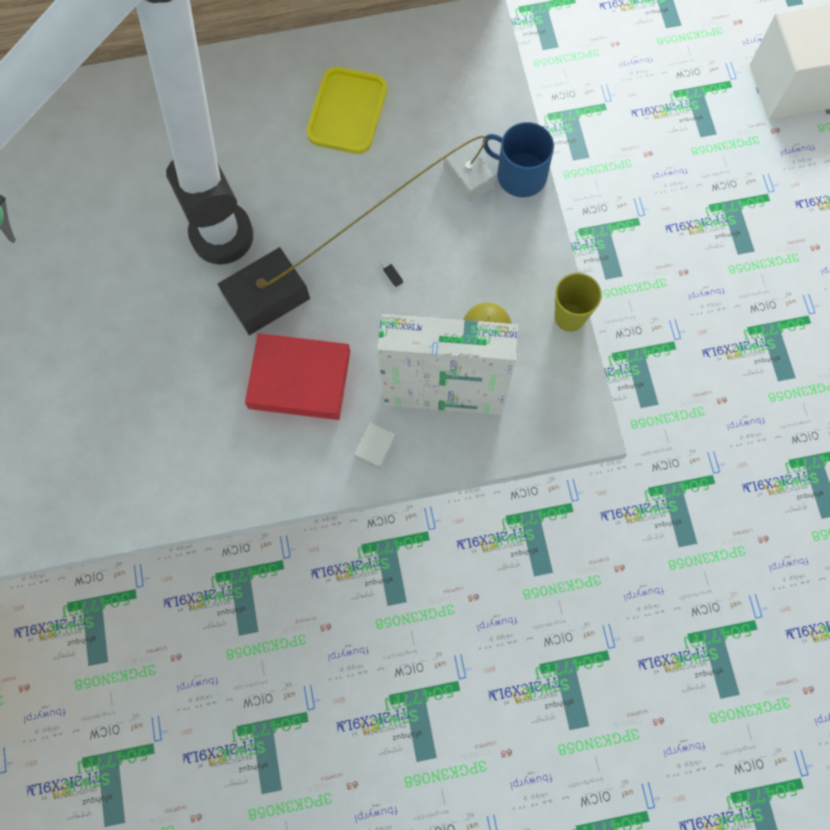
> Please determine how far apart the cup at <576, 300> and the plug at <392, 273> are. Measure in metres. Roughly is fine.
Roughly 0.3 m.
> Estimate how far from the lens point <11, 777> is. Measure in metres. Roughly is fine.
Roughly 2.3 m.
> Looking at this photo, what's the depth of the cup at <576, 300>, in metres? Roughly is fine.
Roughly 1.7 m.
> Does the plug at <392, 273> or point <546, 589> sit farther from the camera?
Point <546, 589>.
